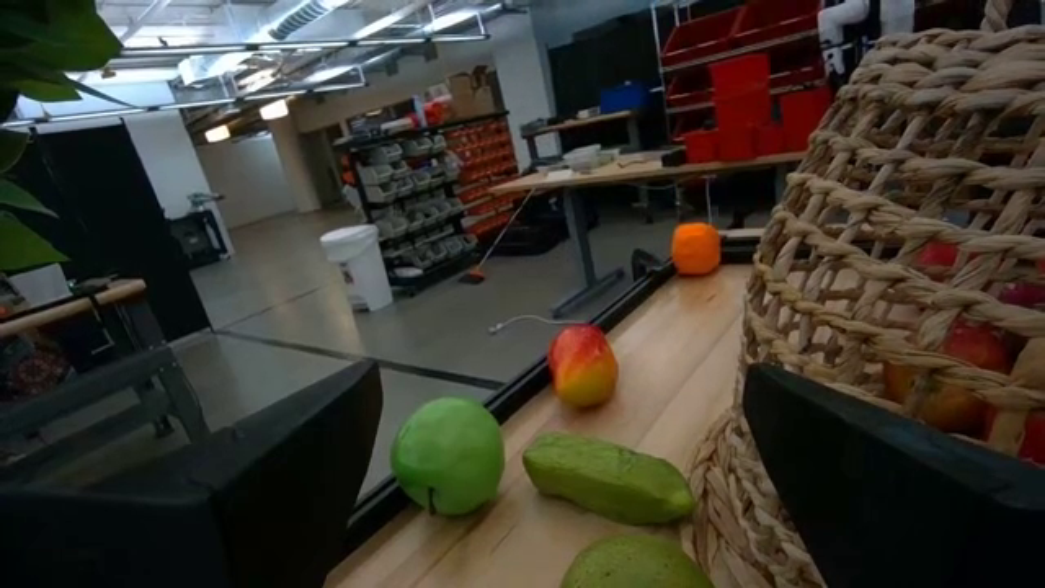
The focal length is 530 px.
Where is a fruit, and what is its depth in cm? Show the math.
Pixel: (448, 448)
Edge pixels: (448, 399), (448, 513)
Size in the image = 513 − 399 = 114 px
Physical size ≈ 7.9 cm
Distance from the camera = focal length × physical size / size in the image = 530 × 7.9 / 114 = 36.7 cm
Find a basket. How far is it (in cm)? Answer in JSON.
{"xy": [920, 177], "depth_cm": 18.4}
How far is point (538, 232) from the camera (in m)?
4.42
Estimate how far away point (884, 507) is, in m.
0.07
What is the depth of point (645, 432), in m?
0.43
